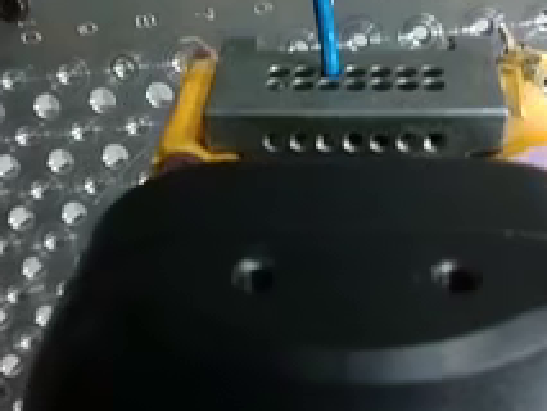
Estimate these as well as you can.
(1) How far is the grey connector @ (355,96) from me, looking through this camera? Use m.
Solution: 0.120 metres
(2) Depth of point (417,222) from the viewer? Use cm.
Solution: 8.4 centimetres
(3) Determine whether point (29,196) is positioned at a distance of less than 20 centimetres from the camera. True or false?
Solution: false
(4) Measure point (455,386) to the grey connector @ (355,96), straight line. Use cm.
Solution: 6.1 centimetres
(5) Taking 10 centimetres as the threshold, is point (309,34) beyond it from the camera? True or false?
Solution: true
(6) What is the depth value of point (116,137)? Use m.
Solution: 0.274 metres
